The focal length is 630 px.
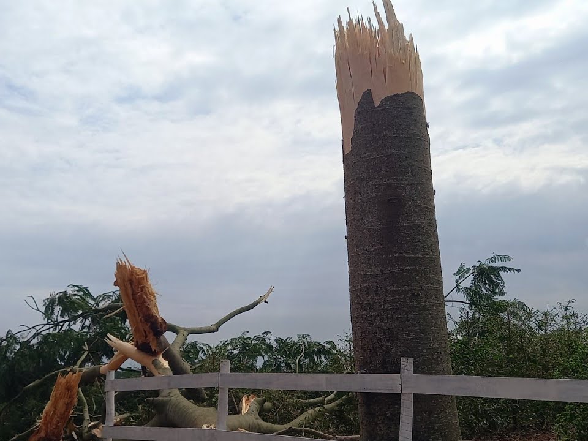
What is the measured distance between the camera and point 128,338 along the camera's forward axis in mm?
10274

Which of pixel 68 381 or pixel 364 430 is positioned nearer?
pixel 364 430

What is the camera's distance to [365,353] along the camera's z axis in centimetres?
476

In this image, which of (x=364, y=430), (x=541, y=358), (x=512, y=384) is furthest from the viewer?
(x=541, y=358)

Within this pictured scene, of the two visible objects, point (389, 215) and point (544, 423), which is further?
point (544, 423)

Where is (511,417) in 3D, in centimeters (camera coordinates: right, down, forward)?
(273, 247, 787)

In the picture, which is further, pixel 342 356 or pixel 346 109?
pixel 342 356

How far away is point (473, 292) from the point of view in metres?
11.7

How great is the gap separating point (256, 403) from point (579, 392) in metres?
5.25

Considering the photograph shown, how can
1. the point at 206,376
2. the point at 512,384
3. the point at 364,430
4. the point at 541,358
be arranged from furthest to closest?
the point at 541,358 > the point at 206,376 > the point at 364,430 > the point at 512,384

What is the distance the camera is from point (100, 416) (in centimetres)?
913

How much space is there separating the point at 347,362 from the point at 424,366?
4.66 metres

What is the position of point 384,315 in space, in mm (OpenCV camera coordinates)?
(682, 708, 4695)

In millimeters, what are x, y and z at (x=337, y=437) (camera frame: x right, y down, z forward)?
(490, 2461, 7106)

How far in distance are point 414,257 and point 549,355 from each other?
4.24 meters

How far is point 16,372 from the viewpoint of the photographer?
9.99 meters

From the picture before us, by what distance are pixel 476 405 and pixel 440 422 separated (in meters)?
3.48

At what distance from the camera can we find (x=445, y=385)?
405cm

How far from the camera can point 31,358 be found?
991 cm

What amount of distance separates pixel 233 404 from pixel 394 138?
221 inches

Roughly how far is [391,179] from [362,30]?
142 cm

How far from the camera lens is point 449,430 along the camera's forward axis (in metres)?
4.58

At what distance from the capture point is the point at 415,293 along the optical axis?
15.5ft
